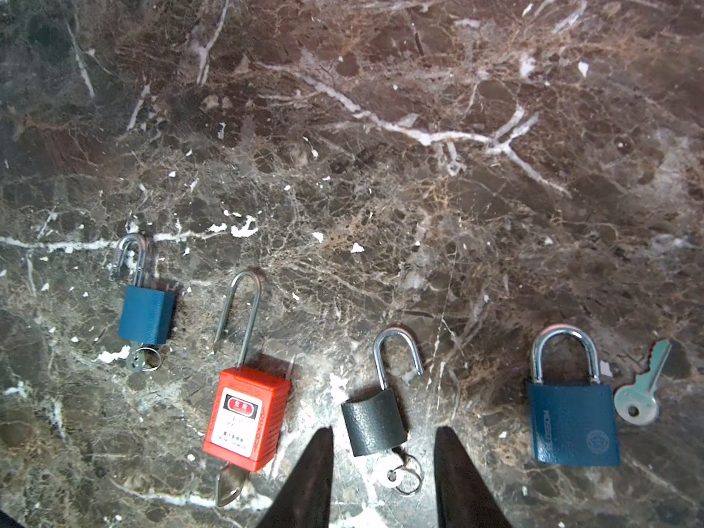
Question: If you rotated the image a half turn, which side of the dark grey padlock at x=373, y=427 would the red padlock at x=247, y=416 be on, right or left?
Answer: right

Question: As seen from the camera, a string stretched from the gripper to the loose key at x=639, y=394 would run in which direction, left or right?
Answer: right

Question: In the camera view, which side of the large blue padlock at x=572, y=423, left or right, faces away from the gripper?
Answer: right

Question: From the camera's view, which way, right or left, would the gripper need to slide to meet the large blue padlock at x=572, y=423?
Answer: right

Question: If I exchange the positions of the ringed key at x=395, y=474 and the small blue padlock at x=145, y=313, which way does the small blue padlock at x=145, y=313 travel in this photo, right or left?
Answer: right

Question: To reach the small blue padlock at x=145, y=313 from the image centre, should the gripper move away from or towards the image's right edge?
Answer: away from

